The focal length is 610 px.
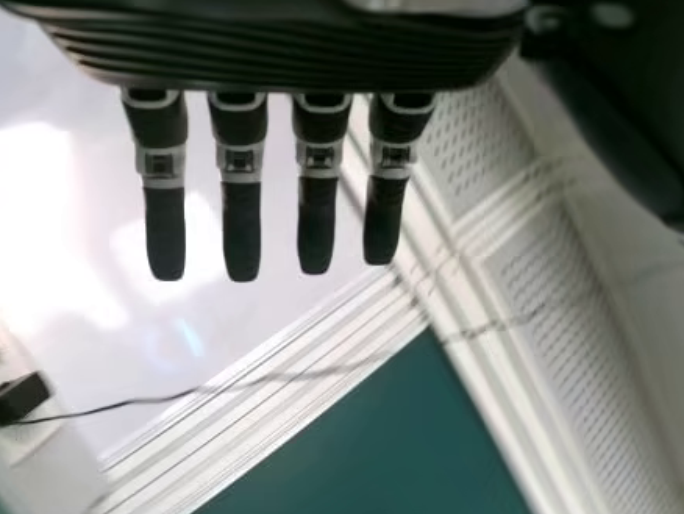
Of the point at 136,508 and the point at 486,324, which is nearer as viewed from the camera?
the point at 136,508

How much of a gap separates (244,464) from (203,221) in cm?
27.7

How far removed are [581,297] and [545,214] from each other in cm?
15.5

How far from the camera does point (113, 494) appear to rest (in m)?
0.581

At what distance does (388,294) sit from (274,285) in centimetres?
14.8

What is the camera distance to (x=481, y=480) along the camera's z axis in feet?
2.673

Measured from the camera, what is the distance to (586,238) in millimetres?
940

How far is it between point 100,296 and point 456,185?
1.568 ft

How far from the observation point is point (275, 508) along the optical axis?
66.2 centimetres

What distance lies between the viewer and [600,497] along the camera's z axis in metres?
0.933

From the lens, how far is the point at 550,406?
2.914 feet

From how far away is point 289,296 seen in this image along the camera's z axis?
0.708 meters

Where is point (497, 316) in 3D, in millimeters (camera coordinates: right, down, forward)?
(212, 82, 823)

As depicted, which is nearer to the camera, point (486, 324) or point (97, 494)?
point (97, 494)

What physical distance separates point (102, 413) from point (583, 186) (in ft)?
2.412

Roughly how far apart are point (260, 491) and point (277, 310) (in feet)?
0.684

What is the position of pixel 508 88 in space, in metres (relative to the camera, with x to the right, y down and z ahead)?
(0.258, -0.256, 0.899)

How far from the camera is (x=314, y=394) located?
0.706 meters

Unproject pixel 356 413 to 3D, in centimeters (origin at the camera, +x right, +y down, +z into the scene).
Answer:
(1.9, 18.8, 72.7)

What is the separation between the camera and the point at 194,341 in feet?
2.135

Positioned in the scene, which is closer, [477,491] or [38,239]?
[38,239]
